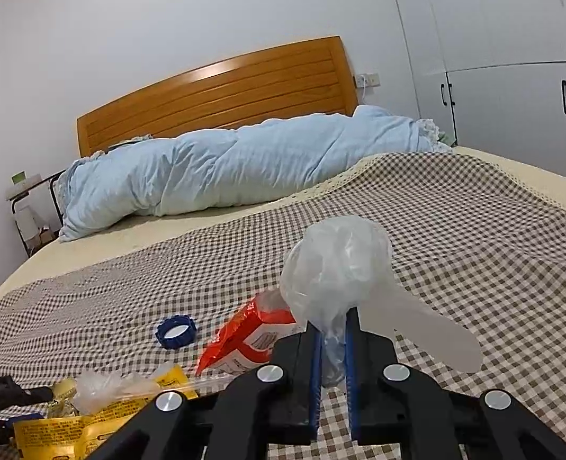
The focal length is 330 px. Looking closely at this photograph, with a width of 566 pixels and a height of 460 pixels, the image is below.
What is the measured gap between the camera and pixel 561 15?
0.581m

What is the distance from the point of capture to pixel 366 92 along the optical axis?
1894 millimetres

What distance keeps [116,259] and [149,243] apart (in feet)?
0.335

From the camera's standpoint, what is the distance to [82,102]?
1769 mm

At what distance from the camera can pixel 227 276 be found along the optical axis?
0.500 m

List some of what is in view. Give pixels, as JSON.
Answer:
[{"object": "clear plastic bag", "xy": [336, 268]}]

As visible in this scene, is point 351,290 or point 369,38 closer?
point 351,290

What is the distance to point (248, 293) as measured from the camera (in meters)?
0.450

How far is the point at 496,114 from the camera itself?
1.172 metres

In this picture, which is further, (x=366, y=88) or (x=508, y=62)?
(x=366, y=88)

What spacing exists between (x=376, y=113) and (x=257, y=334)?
2.711 ft

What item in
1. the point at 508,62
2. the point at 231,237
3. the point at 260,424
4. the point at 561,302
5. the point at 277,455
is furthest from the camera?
the point at 508,62

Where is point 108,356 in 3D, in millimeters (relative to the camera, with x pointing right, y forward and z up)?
(-248, 381, -171)

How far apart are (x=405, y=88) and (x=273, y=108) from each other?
88.4 centimetres

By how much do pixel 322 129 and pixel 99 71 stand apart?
176.7 cm

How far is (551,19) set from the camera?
63.3 centimetres

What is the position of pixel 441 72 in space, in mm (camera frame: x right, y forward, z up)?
(856, 1515, 890)

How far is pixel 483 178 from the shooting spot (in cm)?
53.9
